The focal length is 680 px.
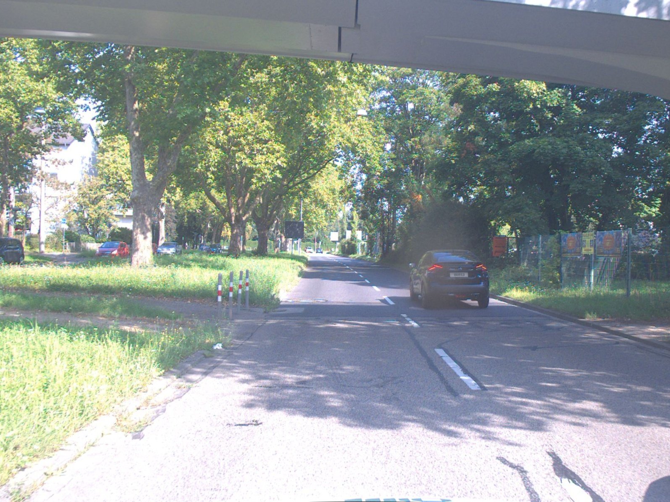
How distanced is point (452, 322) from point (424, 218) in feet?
82.7

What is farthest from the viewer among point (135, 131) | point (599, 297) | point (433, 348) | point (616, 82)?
point (135, 131)

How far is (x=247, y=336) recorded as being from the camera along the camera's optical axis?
1181 cm

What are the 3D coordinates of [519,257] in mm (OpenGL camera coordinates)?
(7547, -271, -27366)

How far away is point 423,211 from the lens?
40701 millimetres

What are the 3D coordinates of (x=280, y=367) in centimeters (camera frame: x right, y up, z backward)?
(-71, -144, -883)

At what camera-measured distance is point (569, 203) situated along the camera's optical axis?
2922 centimetres

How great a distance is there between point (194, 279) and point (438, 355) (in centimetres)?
1280

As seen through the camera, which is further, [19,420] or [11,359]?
[11,359]

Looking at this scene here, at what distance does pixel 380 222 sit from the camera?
224 feet

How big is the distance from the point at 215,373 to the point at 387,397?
2.43m

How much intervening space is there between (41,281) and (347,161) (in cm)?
3944

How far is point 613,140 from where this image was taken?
87.6ft

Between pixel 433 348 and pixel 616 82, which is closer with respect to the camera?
pixel 433 348

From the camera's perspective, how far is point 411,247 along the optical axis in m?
52.2

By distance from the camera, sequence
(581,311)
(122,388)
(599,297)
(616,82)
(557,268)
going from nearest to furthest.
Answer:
(122,388) → (616,82) → (581,311) → (599,297) → (557,268)

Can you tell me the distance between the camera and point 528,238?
26.7 meters

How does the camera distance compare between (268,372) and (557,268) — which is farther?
(557,268)

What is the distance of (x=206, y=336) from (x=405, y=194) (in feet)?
117

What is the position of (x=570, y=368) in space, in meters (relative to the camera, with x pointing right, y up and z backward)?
(3.03, -1.45, -8.60)

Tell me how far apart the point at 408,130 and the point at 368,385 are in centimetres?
4731

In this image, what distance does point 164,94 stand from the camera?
31740 mm

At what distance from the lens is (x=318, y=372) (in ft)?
28.0
